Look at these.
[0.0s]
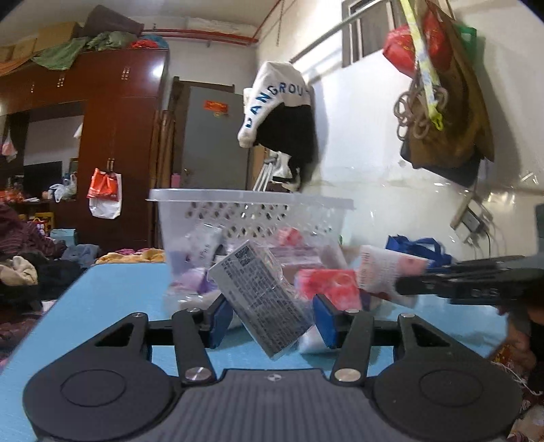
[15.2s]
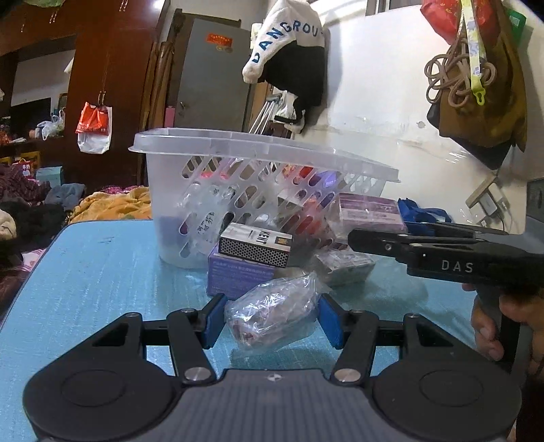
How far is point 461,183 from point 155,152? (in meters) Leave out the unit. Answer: 0.83
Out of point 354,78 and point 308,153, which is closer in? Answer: point 308,153
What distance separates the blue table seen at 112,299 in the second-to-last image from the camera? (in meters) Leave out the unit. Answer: 0.26
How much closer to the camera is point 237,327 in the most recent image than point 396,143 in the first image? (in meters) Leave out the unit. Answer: 0.78
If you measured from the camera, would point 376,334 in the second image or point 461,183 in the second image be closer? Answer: point 376,334 in the second image
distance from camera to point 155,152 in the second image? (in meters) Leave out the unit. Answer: 0.18
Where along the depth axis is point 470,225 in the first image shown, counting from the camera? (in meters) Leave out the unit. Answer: 0.58
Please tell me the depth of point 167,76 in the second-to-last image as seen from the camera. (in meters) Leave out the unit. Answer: 2.39
